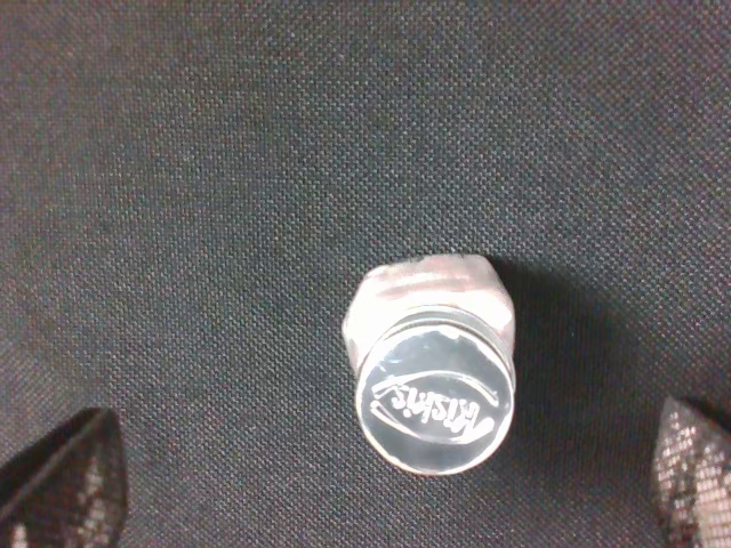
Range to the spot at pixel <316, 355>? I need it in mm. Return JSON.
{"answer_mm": 226}
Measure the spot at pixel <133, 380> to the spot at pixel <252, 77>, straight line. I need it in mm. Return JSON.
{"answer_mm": 107}
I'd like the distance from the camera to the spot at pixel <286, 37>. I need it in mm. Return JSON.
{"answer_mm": 208}
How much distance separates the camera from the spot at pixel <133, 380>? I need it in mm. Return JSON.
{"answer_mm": 233}
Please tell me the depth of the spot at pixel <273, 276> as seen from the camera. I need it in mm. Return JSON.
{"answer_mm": 222}
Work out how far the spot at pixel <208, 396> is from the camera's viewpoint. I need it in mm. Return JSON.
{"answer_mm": 232}
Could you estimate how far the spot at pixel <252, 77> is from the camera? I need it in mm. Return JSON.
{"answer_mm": 211}
